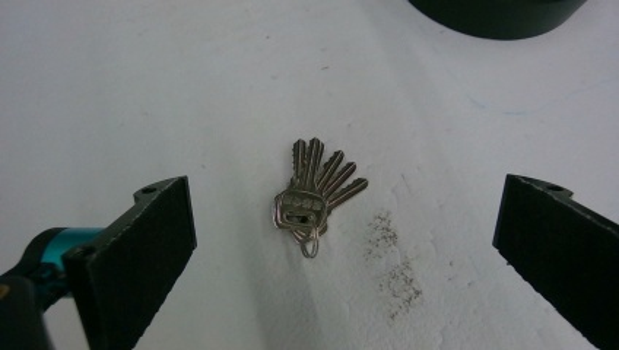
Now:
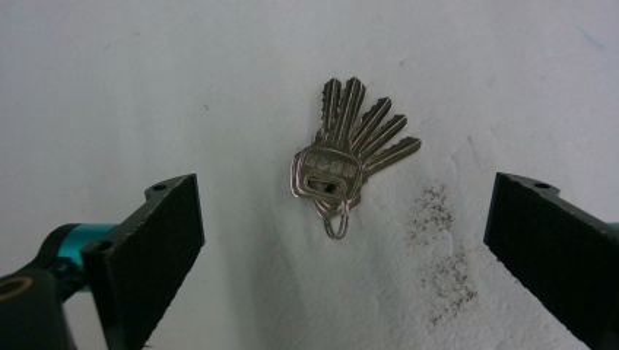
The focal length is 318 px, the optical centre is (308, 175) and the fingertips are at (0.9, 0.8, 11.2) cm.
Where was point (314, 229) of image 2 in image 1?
[293, 253]
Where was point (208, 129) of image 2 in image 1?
[205, 182]
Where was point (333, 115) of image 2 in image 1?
[302, 166]
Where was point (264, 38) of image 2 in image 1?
[246, 112]
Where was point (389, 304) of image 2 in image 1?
[356, 307]
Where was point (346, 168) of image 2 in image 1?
[314, 204]
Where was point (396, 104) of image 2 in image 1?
[347, 154]
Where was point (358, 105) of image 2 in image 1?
[319, 157]
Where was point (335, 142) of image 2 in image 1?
[304, 185]
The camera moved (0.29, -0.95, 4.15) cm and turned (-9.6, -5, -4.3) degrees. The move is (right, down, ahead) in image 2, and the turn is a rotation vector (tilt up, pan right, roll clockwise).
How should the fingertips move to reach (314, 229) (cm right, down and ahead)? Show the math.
Same point in image 1: (293, 253)
Lens distortion: small
Without the rotation = (293, 253) rotated by (9.6, 5, 4.3) degrees = (317, 198)
Parallax in y = 198 - 229 = -31 px
Pixels from centre = 198 - 175 = 23 px
Depth = (focal length * move down - pixels from centre * move ahead) / parallax = (318 * (-0.95) - 23 * 4.15) / (-31) = (-302.1 - 95.45) / (-31) = -397.55 / (-31) = 12.8 cm
Right of the camera = (x - centre x) * depth / focal length = (314 - 308) * 12.8 / 318 = 0.2 cm
Down from the camera = (y - centre y) * depth / focal length = (229 - 175) * 12.8 / 318 = 2.2 cm
From the fingertips = (right, down, depth) - fingertips = (0.2, 2.2, 12.8) - (0.9, 0.8, 11.2) = (-0.7, 1.4, 1.6) cm
Between the fingers? maybe
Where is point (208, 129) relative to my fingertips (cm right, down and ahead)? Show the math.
Same point in image 1: (205, 182)
Lens distortion: small
Without the rotation = (205, 182) rotated by (9.6, 5, 4.3) degrees = (236, 122)
Parallax in x = 236 - 208 = 28 px
Pixels from centre = 236 - 308 = -72 px
Depth = (focal length * move right - pixels from centre * move ahead) / parallax = (318 * 0.29 - (-72) * 4.15) / 28 = (92.22 - (-298.8)) / 28 = 391.02 / 28 = 14.0 cm
Right of the camera = (x - centre x) * depth / focal length = (208 - 308) * 14.0 / 318 = -4.4 cm
Down from the camera = (y - centre y) * depth / focal length = (129 - 175) * 14.0 / 318 = -2.0 cm
From the fingertips = (right, down, depth) - fingertips = (-4.4, -2.0, 14.0) - (0.9, 0.8, 11.2) = (-5.3, -2.8, 2.8) cm
Between the fingers? no
